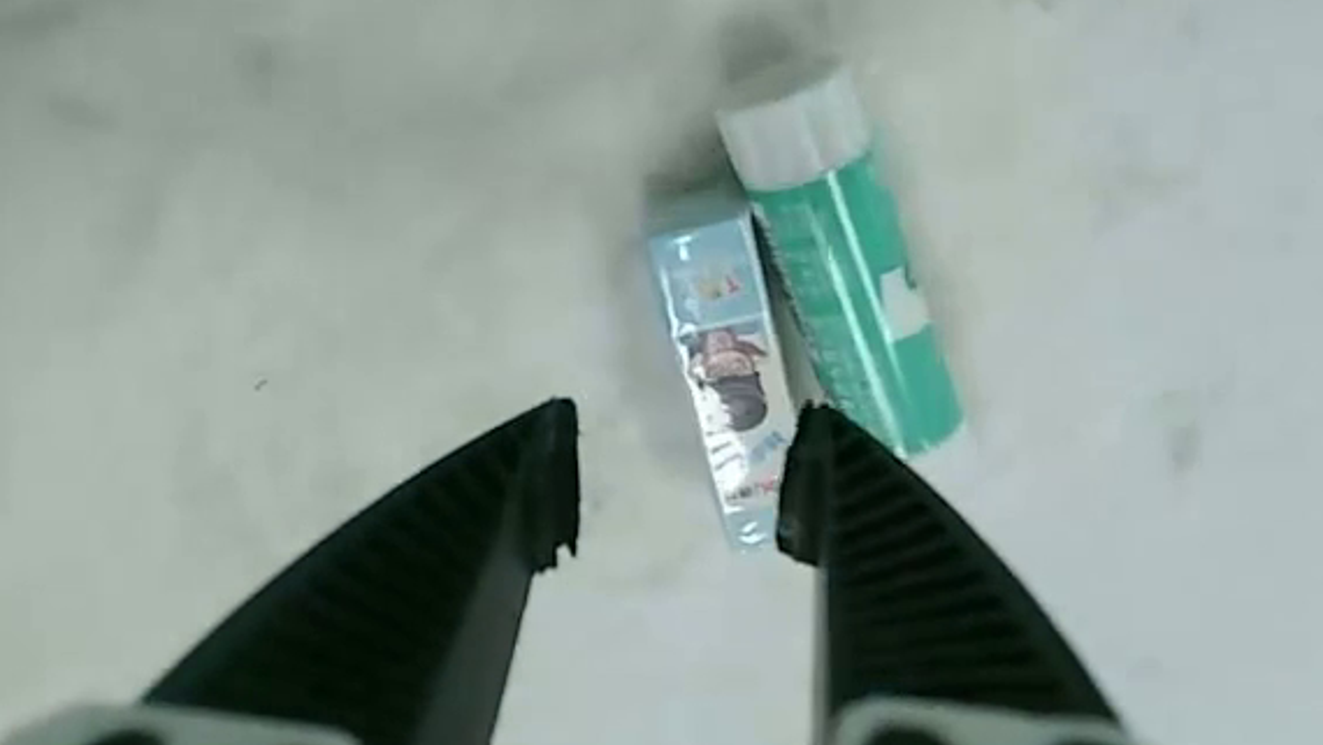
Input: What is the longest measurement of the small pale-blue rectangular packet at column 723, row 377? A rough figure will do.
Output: 6cm.
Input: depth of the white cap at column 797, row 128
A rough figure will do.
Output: 15cm.
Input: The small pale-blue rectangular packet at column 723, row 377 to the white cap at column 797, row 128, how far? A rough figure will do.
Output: 4cm.
